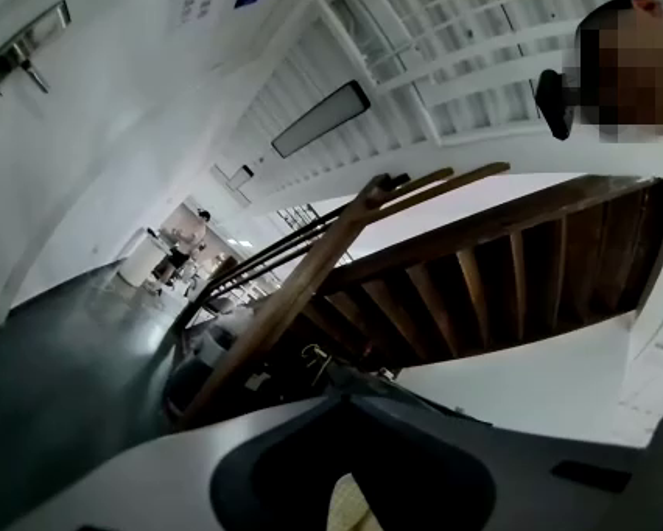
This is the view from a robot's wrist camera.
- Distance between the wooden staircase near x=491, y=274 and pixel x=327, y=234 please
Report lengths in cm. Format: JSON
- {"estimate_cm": 106}
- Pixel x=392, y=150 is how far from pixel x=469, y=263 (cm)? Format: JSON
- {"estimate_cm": 118}
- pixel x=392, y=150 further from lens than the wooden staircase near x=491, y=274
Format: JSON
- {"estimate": true}
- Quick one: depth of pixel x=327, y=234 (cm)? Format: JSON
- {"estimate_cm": 155}
